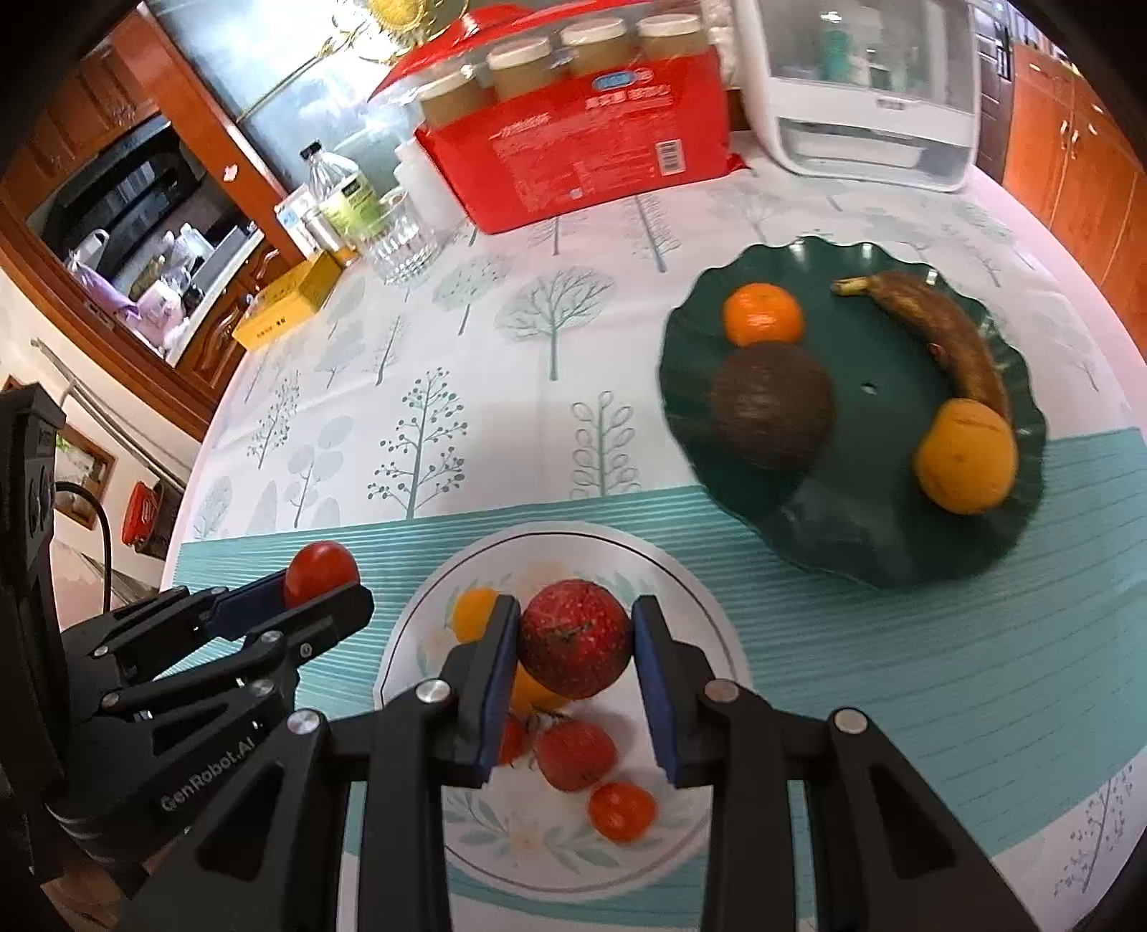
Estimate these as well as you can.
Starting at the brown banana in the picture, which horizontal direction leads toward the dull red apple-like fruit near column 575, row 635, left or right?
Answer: Left.
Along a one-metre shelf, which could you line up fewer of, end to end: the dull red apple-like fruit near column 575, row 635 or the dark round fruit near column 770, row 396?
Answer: The dark round fruit.
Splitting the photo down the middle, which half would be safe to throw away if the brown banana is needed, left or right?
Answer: Left.
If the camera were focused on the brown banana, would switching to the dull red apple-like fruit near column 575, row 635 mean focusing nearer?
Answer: Yes.
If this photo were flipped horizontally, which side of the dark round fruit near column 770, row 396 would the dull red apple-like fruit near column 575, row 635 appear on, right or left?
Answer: Right.
